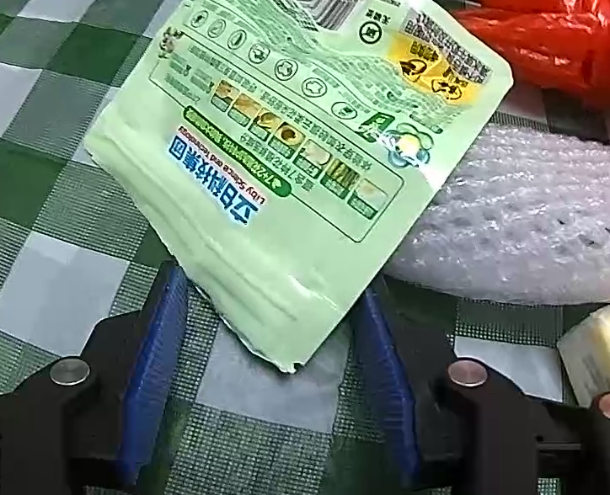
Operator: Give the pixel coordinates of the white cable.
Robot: I can't see the white cable here.
